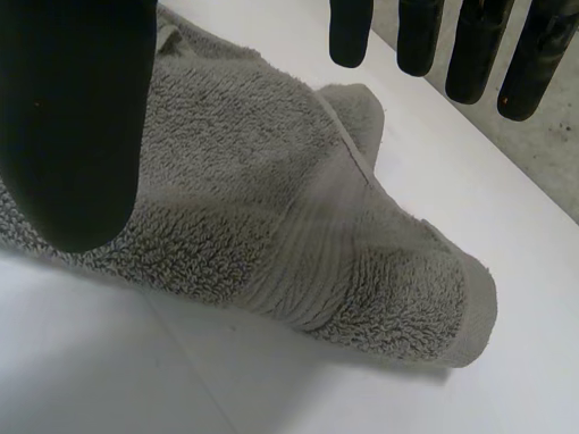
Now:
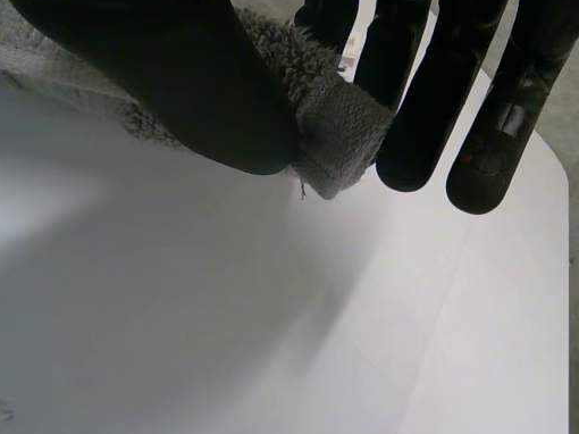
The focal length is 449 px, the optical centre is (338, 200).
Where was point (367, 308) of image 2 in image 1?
out of view
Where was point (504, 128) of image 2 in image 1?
moved
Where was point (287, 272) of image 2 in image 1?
out of view
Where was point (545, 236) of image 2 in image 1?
out of view
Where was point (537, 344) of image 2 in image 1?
out of view
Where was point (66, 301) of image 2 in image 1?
out of view
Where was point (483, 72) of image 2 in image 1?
out of view
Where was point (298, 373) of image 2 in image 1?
out of view
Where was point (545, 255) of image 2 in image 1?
out of view
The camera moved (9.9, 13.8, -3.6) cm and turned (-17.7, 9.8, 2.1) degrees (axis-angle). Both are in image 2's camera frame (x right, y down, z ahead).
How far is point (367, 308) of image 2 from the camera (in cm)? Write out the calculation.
Same point in image 1: out of view, so can't triangulate
Depth: about 22.8 cm
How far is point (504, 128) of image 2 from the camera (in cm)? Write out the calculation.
Same point in image 1: it moved, so can't triangulate
Depth: about 11.7 cm
